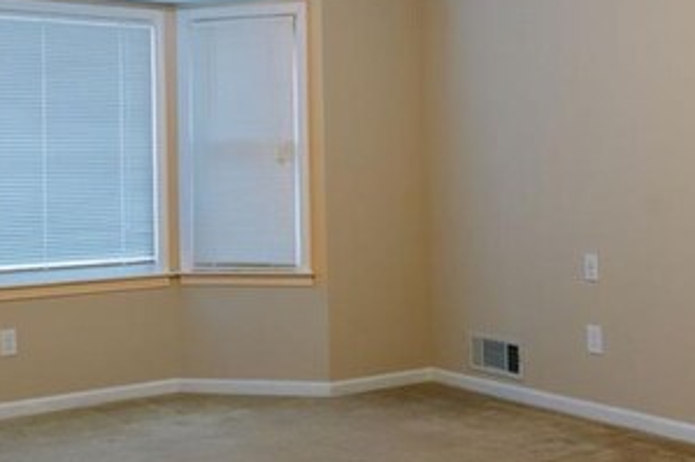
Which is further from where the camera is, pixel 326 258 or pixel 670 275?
pixel 326 258

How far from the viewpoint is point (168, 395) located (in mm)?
5177

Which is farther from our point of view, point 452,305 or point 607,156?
point 452,305

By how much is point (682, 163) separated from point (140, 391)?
9.43ft

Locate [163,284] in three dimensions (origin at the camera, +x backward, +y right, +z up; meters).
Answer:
(-5.25, -0.97, -0.28)

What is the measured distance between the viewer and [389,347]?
214 inches

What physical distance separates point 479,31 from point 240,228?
1638 mm

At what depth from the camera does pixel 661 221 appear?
4.25 meters

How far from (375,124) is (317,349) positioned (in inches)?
48.7

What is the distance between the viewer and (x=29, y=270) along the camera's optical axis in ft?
16.1

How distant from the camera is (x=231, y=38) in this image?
5.23 m

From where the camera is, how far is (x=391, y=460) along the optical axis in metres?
4.05

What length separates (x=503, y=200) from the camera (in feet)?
16.6

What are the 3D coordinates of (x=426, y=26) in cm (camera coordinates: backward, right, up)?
(-546, 44, 114)

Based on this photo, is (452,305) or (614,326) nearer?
(614,326)

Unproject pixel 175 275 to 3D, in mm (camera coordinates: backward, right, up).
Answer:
(-5287, -918, -230)

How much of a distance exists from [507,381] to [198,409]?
1.54 m

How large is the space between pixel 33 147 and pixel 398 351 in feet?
7.24

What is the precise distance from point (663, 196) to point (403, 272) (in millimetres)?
1654

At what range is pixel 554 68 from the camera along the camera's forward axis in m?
4.70

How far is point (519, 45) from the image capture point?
488 cm
